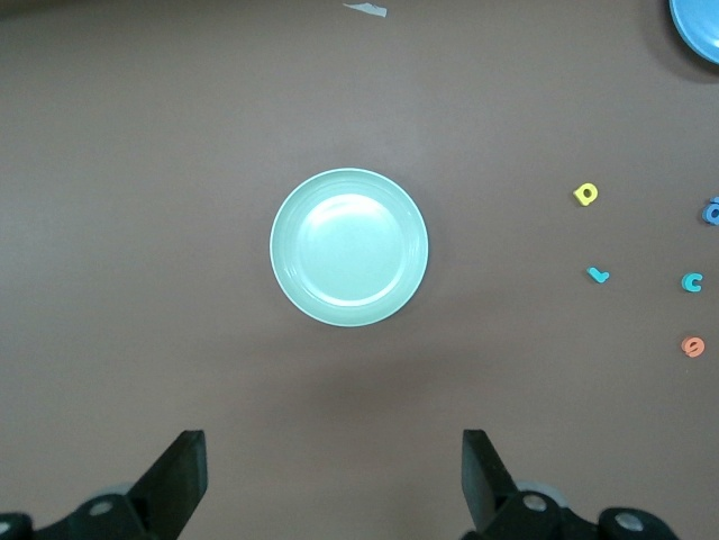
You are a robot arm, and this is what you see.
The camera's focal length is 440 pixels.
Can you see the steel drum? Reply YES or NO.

NO

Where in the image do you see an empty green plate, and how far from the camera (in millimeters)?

x=349, y=246, 558 millimeters

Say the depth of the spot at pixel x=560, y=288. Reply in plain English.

Looks like 573 millimeters.

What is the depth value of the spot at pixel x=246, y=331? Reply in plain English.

That's 581 millimeters.

